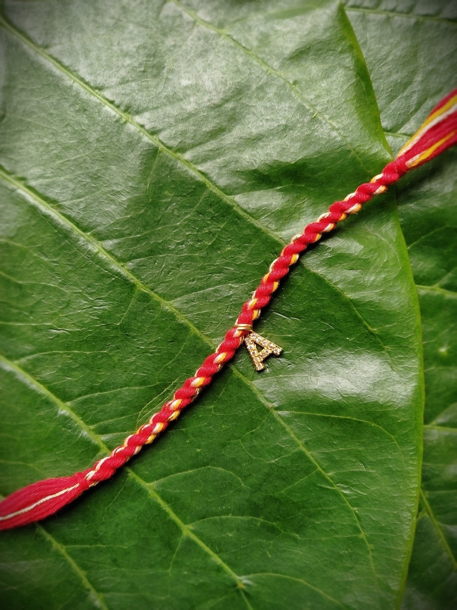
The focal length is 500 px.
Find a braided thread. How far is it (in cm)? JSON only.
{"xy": [243, 320], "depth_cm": 16.3}
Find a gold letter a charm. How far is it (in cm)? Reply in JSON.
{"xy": [263, 352], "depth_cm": 16.3}
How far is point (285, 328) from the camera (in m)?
0.166
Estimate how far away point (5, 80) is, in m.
0.162
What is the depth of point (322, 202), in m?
0.165
